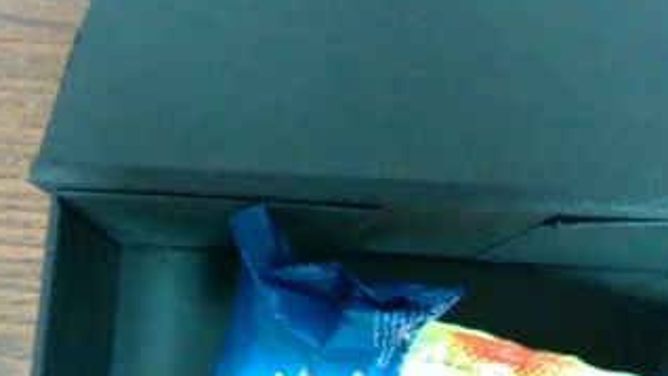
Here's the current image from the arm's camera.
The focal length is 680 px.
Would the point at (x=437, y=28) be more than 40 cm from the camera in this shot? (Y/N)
N
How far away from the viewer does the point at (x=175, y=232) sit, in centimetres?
19.9 cm
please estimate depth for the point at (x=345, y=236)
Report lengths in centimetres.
19.4 cm
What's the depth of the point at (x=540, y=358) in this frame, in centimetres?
19.6 cm
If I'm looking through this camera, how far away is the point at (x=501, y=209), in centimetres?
16.1 cm
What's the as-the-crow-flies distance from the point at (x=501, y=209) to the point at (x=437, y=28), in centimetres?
5.9 cm
